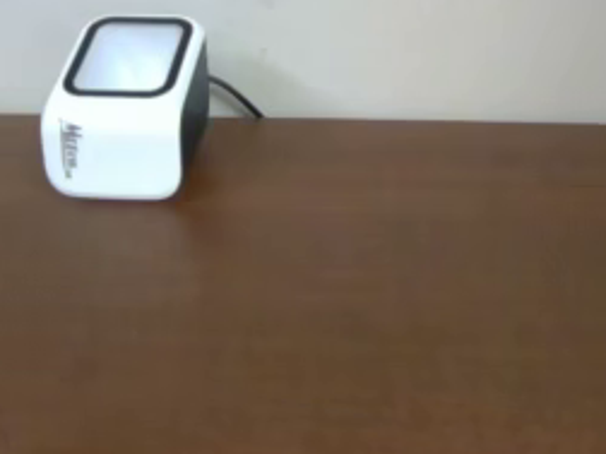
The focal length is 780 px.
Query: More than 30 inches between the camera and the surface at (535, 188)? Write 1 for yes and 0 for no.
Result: 0
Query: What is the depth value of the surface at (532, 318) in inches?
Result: ~15.6 inches
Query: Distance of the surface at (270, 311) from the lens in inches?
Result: ~16.2 inches
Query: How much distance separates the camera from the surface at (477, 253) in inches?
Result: ~17.8 inches
